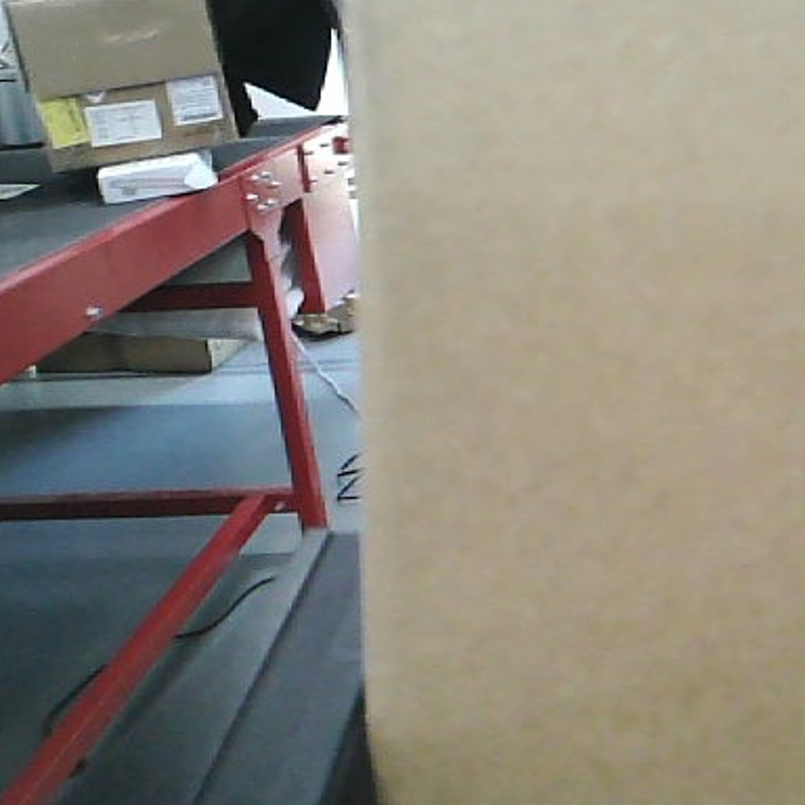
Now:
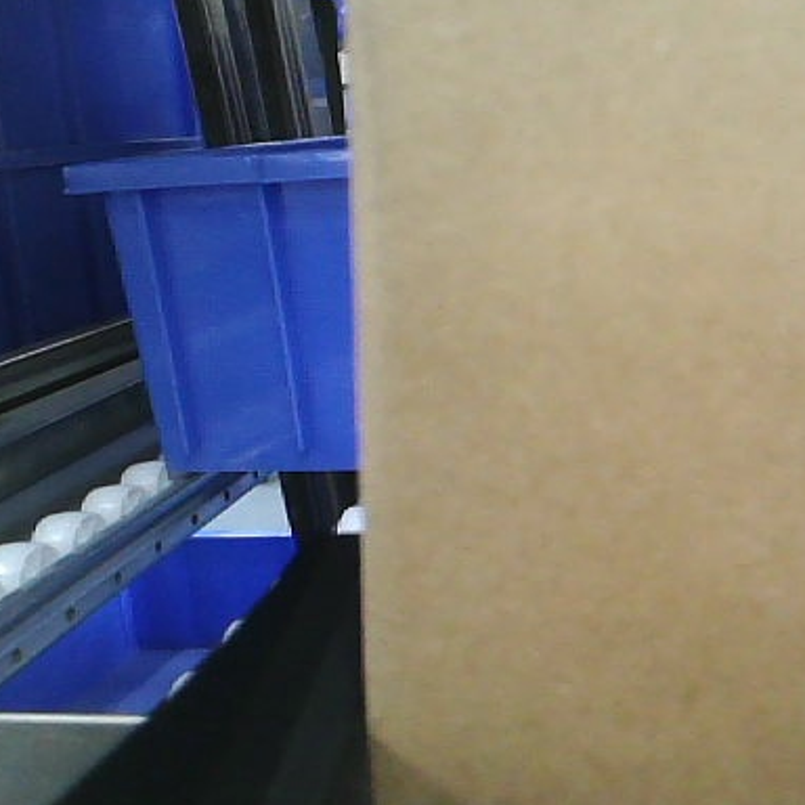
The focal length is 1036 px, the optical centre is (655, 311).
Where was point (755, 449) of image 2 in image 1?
[749, 449]
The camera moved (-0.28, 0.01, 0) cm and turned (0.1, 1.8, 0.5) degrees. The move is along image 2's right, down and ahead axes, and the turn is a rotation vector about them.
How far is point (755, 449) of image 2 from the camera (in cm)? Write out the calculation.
Same point in image 1: (749, 449)
Lens distortion: small
Without the rotation = (749, 449) rotated by (-0.1, -1.8, -0.5) degrees = (717, 450)
Parallax in x = 717 − 755 = -38 px
Pixels from centre = 717 − 655 = 62 px
Depth = (focal length × move right − pixels from centre × move ahead) ÷ parallax = (1036 × (-0.28) − 62 × 0) ÷ (-38) = (-290.08 − 0) ÷ (-38) = -290.08 ÷ (-38) = 7.6 cm
